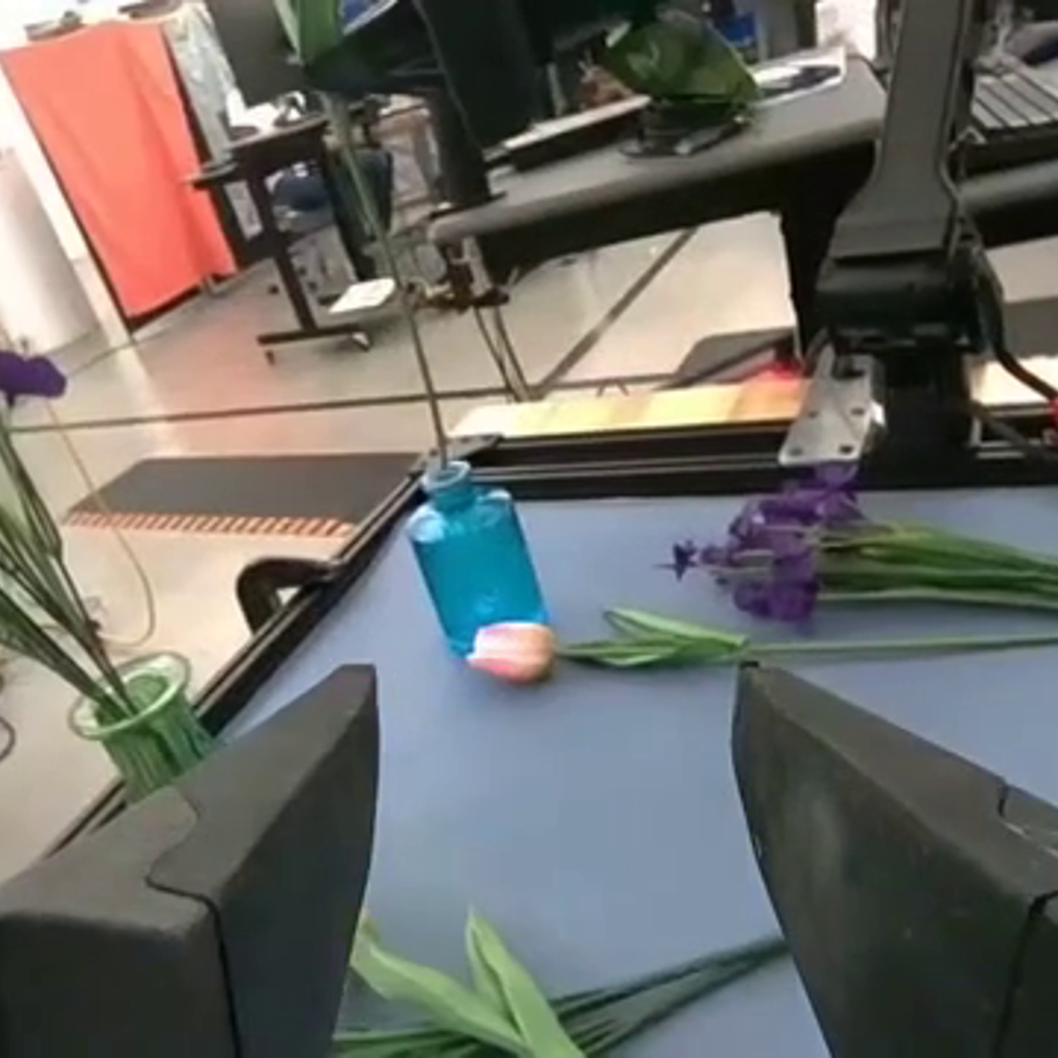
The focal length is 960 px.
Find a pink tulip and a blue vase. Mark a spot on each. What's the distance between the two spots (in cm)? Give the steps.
Pink tulip: at (512, 648), depth ≈ 51.4 cm
Blue vase: at (459, 527), depth ≈ 53.2 cm
Difference in the image plane ≈ 7.1 cm
Depth difference = 53.2 − 51.4 = 1.8 cm
Total distance = √(difference in the image plane² + depth difference²) = √(7.1² + 1.8²) = 7.3 cm
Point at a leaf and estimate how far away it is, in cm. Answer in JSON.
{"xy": [527, 1003], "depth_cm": 33.3}
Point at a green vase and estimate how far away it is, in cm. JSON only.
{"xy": [154, 739], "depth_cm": 37.2}
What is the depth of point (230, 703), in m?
0.58
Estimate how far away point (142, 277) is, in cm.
552.2
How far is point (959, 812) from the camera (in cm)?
6.9
